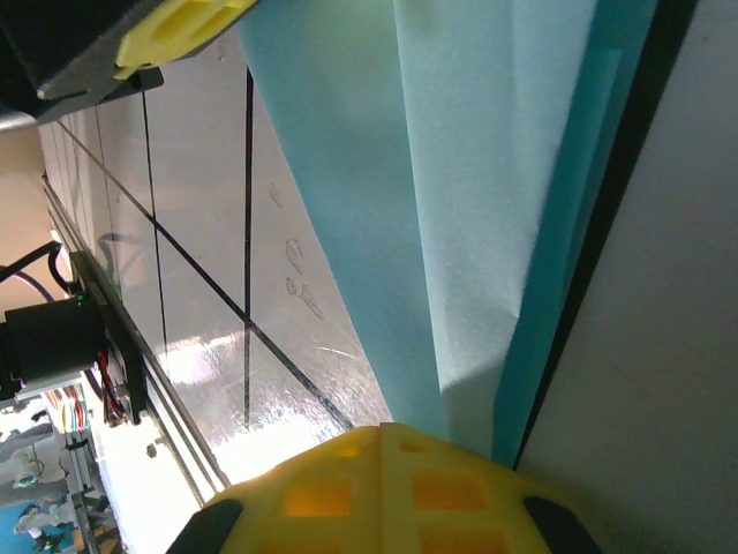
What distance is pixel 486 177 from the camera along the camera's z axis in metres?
0.069

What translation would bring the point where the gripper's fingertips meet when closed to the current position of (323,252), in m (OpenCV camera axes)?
(-0.013, -0.042, 0.019)

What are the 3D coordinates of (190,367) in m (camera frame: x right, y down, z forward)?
(-0.089, 0.043, 0.227)

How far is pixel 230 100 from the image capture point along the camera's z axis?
134 mm

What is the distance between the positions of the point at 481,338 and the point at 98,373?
413 millimetres

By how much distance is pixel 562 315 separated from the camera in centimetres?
6.7

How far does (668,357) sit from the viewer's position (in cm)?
5.7

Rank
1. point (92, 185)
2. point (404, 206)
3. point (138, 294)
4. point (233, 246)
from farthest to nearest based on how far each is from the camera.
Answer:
1. point (92, 185)
2. point (138, 294)
3. point (233, 246)
4. point (404, 206)

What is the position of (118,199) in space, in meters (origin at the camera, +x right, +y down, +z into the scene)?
(-0.152, -0.050, 0.274)

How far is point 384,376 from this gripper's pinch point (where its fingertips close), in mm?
17

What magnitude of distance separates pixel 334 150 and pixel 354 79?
1.6cm

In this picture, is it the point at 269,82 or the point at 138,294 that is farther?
the point at 138,294

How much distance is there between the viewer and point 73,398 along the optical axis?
2.412ft

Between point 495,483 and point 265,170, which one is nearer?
point 495,483

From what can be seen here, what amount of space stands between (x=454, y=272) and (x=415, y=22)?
41mm

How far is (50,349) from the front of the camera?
345 millimetres

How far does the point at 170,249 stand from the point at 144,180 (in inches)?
1.57

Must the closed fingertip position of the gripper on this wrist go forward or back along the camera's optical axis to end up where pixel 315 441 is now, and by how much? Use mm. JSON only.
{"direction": "forward", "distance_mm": 45}

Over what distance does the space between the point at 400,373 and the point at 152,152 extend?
16.7cm

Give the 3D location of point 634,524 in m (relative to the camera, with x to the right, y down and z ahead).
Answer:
(0.038, 0.035, 0.065)

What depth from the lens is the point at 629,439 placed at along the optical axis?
0.207 feet

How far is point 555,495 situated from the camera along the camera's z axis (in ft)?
0.242

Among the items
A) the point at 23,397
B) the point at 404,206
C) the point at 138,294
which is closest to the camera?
the point at 404,206

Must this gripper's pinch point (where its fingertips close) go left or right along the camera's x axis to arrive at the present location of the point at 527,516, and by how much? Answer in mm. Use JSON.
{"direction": "right", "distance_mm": 19}

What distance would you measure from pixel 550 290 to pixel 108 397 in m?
0.378

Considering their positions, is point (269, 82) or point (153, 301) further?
point (153, 301)

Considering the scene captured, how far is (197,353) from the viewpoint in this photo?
0.212 metres
